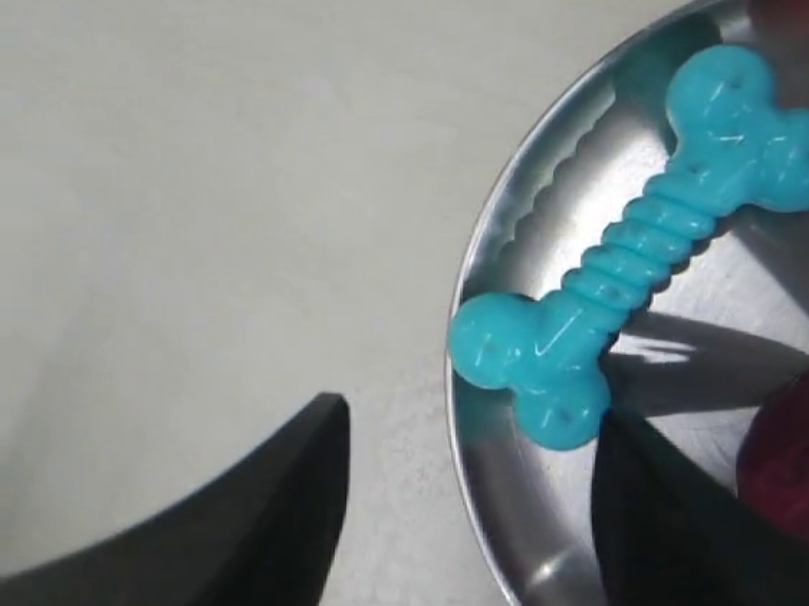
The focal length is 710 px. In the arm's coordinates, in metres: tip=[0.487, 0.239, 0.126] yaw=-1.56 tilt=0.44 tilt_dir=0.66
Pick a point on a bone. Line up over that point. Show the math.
Bone: at (648, 247)
Spot straight below the gripper: (547, 384)
Error right in the image ≈ 0.028 m
Error up in the image ≈ 0.042 m
Image right, in the arm's axes = (cos(yaw), sin(yaw)) = (cos(-1.56), sin(-1.56)) = (0.011, -1.000)
Image up, in the arm's axes = (-sin(yaw), cos(yaw)) = (1.000, 0.011)
Move = error right × image right + error up × image up = 0.028 × (0.011, -1.000) + 0.042 × (1.000, 0.011) = (0.042, -0.028) m
Target = tip + move = (0.487, 0.239) + (0.042, -0.028) = (0.529, 0.211) m
Distance to move = √(0.042² + (-0.028)²) = 0.050 m
Lined up before the move (within 0.02 m)? 0.050 ≥ 0.02, so no
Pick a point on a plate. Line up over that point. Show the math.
Plate: at (543, 532)
Spot straight below the gripper: (547, 384)
Error right in the image ≈ -0.004 m
Error up in the image ≈ -0.053 m
Image right, in the arm's axes = (cos(yaw), sin(yaw)) = (cos(-1.56), sin(-1.56)) = (0.011, -1.000)
Image up, in the arm's axes = (-sin(yaw), cos(yaw)) = (1.000, 0.011)
Move = error right × image right + error up × image up = -0.004 × (0.011, -1.000) + (-0.053) × (1.000, 0.011) = (-0.053, 0.003) m
Target = tip + move = (0.487, 0.239) + (-0.053, 0.003) = (0.434, 0.242) m
Distance to move = √((-0.053)² + 0.003²) = 0.053 m
Lined up before the move (within 0.02 m)? 0.053 ≥ 0.02, so no
